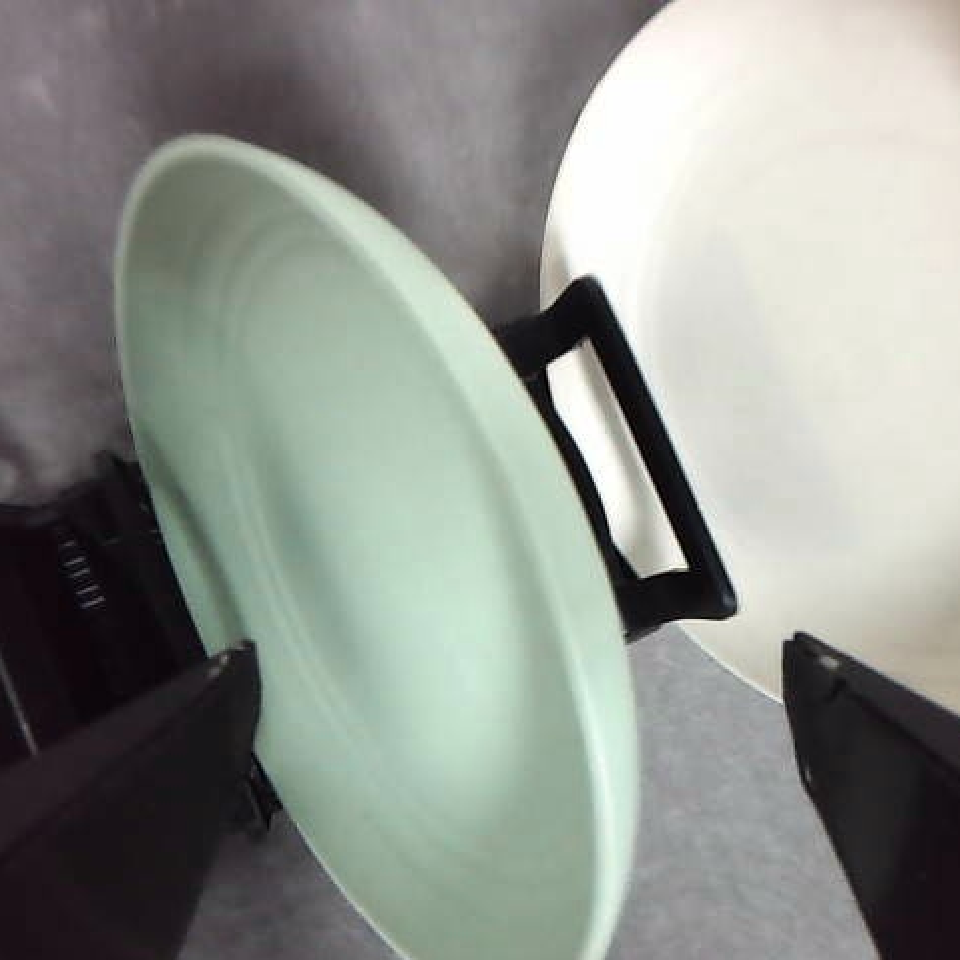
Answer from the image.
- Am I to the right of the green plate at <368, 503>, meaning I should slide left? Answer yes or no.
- yes
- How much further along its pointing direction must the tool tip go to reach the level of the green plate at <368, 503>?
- 8.3 cm in the pointing direction.
